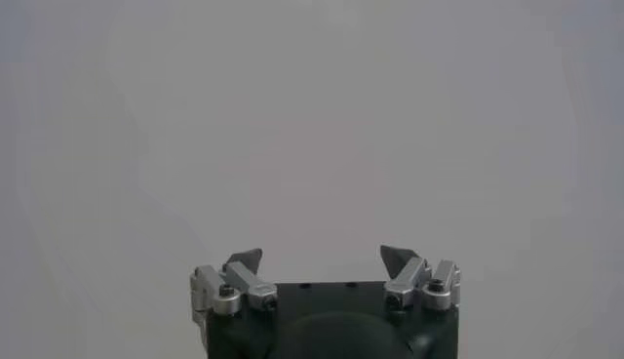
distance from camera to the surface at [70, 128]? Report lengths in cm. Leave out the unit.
43.6
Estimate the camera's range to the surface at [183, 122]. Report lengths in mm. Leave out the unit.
439
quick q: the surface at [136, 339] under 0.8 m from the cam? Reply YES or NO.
YES
